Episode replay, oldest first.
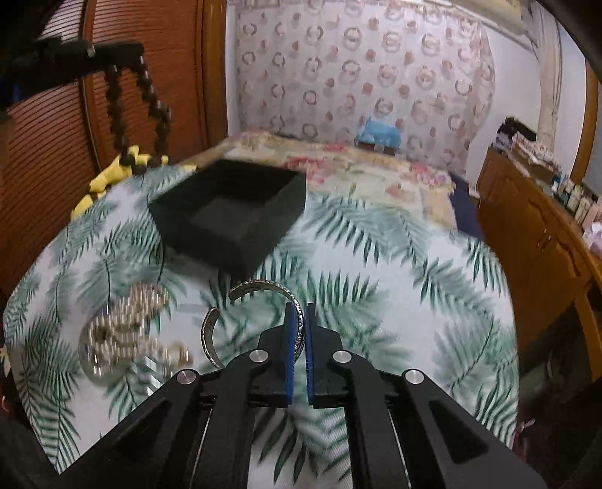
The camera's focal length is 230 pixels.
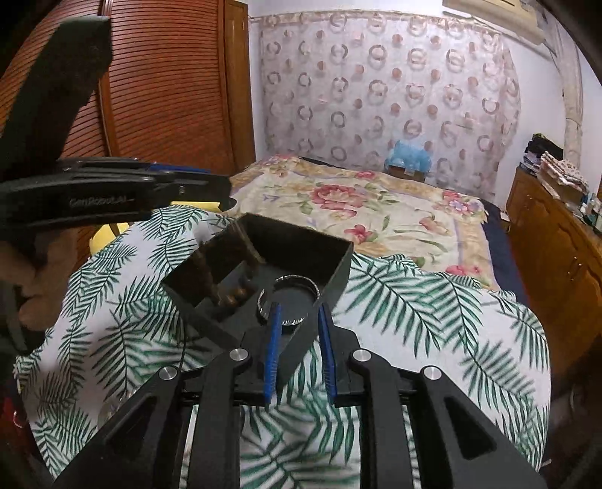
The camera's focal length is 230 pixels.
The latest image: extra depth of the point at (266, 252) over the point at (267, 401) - 196 mm
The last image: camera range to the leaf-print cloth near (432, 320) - 198 mm
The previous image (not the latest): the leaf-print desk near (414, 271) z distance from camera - 217 mm
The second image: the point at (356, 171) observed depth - 1292 mm
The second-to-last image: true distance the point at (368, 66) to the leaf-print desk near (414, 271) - 1956 mm
